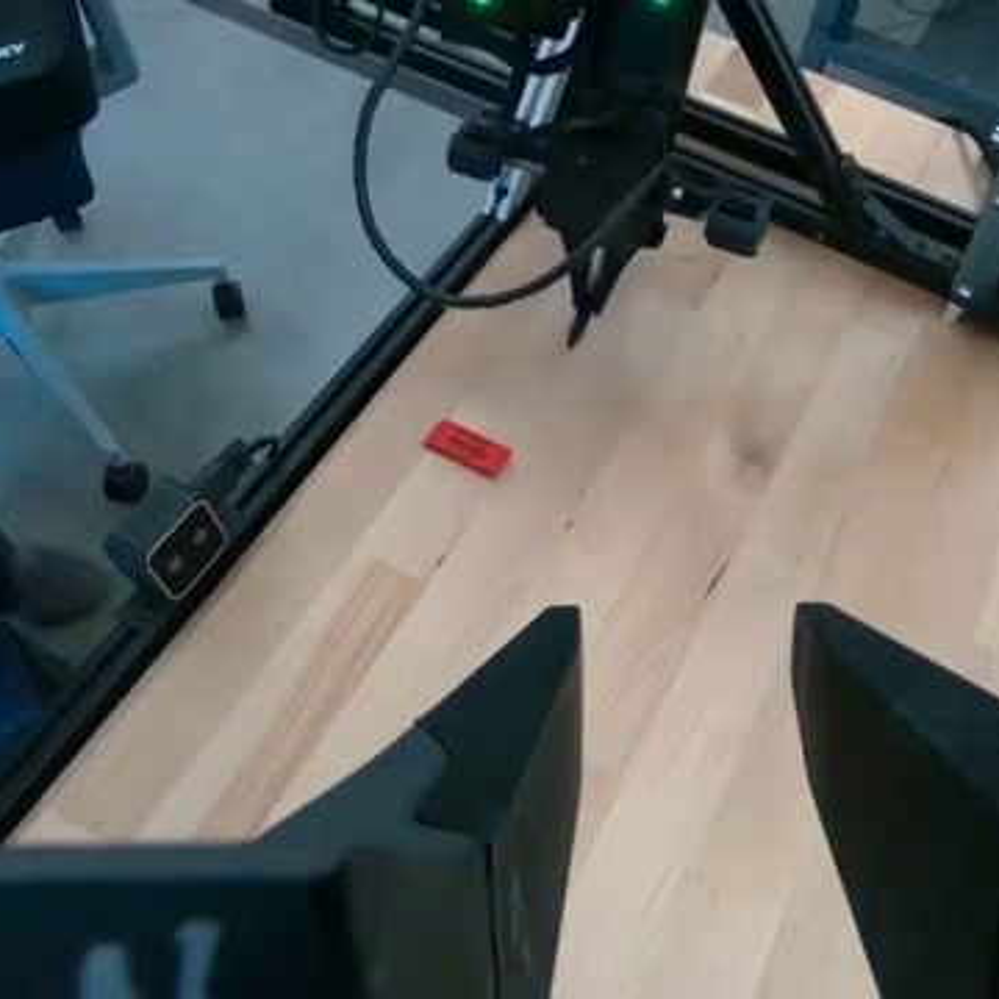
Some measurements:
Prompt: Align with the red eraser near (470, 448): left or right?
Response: The answer is left.

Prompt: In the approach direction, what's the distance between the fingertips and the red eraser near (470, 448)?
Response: Roughly 415mm ahead of the tips.

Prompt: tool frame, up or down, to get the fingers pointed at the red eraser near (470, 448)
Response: You'd move down.

